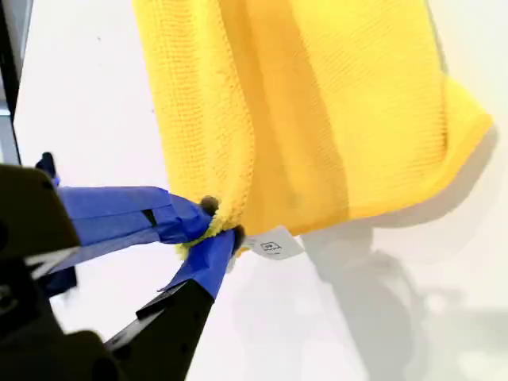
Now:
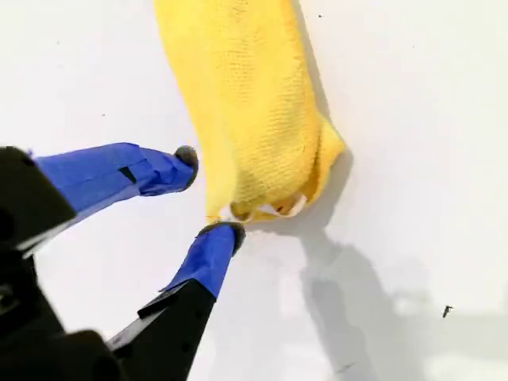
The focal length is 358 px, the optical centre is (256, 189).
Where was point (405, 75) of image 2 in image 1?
out of view
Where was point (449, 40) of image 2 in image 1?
out of view
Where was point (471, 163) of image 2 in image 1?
out of view
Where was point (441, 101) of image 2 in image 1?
out of view
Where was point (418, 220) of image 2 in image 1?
out of view
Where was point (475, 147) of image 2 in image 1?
out of view
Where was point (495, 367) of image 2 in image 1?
out of view
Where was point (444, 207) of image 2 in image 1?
out of view
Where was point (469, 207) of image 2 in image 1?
out of view
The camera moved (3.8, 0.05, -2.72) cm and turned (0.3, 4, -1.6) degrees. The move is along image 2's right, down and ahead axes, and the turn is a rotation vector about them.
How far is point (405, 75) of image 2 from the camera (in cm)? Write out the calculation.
Match in image 1: out of view, so can't triangulate
Estimated depth ≈ 16.3 cm
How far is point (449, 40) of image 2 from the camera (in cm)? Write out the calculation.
Match in image 1: out of view, so can't triangulate
Estimated depth ≈ 15.0 cm
